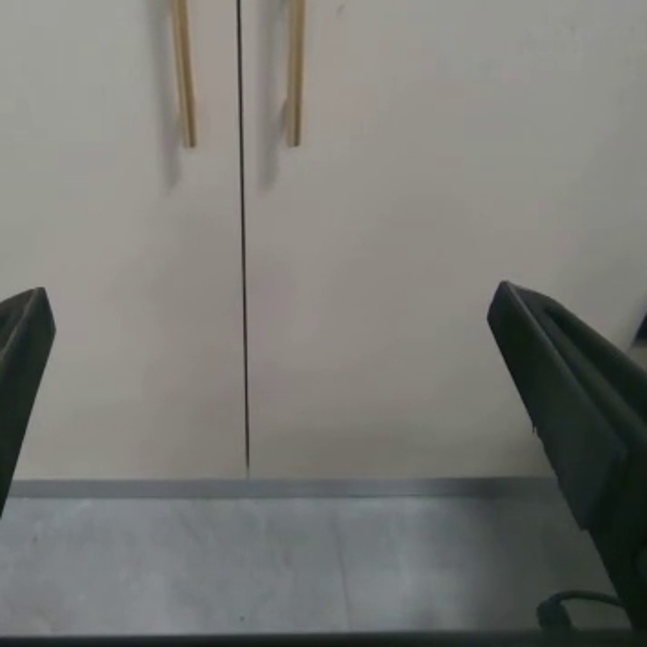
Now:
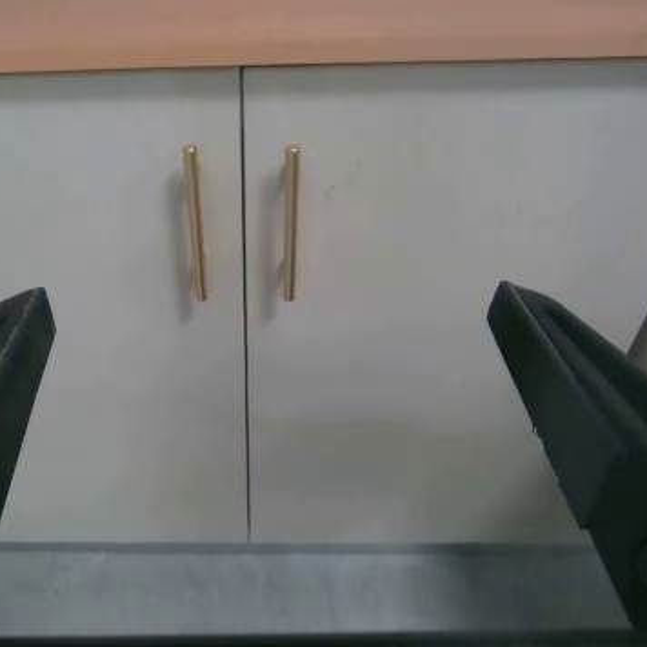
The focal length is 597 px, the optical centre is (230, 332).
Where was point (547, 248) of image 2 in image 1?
[601, 80]
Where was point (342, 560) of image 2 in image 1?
[352, 505]
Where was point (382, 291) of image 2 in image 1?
[403, 143]
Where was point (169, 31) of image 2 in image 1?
out of view
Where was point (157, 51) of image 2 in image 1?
out of view
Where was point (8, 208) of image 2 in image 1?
out of view
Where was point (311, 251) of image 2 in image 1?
[320, 87]
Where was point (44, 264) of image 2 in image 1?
[5, 107]
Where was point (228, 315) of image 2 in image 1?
[222, 177]
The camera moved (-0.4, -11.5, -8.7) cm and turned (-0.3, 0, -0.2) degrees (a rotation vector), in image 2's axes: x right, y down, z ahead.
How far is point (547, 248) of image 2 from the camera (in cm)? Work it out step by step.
In image 1: (601, 80)
Lens distortion: small
With the camera's turn undone = (601, 80) rotated by (0.3, 0, 0.2) degrees = (603, 78)
Disparity in y = 78 − 248 = -170 px
Pixels from centre = 78 − 332 = -254 px
Depth = (focal length × move down − pixels from centre × move ahead) / disparity = (597 × (-11.5) − (-254) × (-8.7)) / (-170) = (-6865.5 − 2209.8) / (-170) = -9075.3 / (-170) = 53.4 cm
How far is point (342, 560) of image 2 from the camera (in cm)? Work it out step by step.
In image 1: (352, 505)
Lens distortion: small
With the camera's turn undone = (352, 505) rotated by (0.3, 0, 0.2) degrees = (351, 502)
Disparity in y = 502 − 560 = -58 px
Pixels from centre = 502 − 332 = 170 px
Depth = (focal length × move down − pixels from centre × move ahead) / disparity = (597 × (-11.5) − 170 × (-8.7)) / (-58) = (-6865.5 − (-1479)) / (-58) = -5386.5 / (-58) = 92.9 cm
